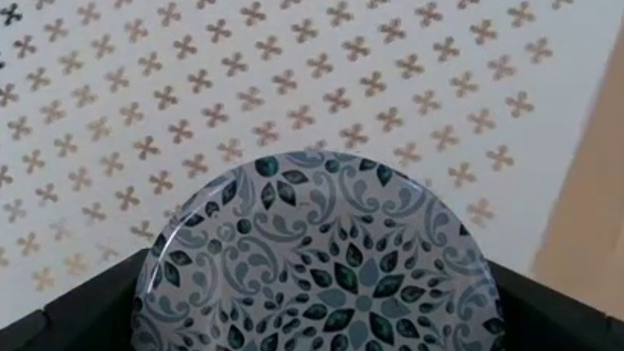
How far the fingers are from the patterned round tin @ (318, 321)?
3.0cm

